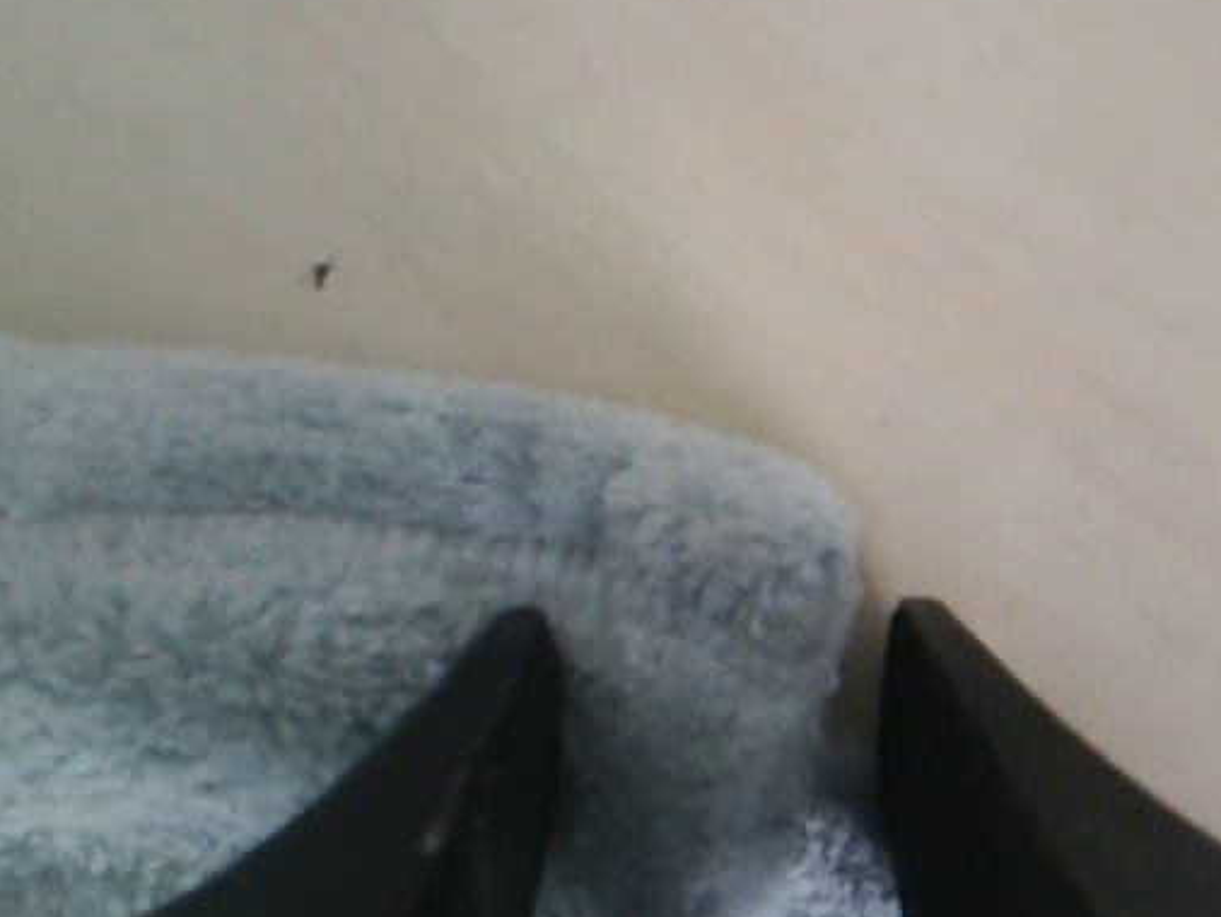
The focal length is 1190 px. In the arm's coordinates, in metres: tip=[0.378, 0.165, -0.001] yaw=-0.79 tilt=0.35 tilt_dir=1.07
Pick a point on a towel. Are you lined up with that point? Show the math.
Towel: pixel (228, 561)
Where the gripper would land: (719, 692)
Gap right in the image ≈ -0.044 m
Gap up in the image ≈ 0.014 m
Image right, in the arm's axes = (cos(yaw), sin(yaw)) = (cos(-0.79), sin(-0.79)) = (0.704, -0.710)
Image up, in the arm's axes = (-sin(yaw), cos(yaw)) = (0.710, 0.704)
Move = gap right × image right + gap up × image up = -0.044 × (0.704, -0.710) + 0.014 × (0.710, 0.704) = (-0.021, 0.041) m
Target = tip + move = (0.378, 0.165) + (-0.021, 0.041) = (0.357, 0.206) m
Length of the move = √((-0.021)² + 0.041²) = 0.046 m
Lined up (within 0.02 m)? 0.046 ≥ 0.02, so no
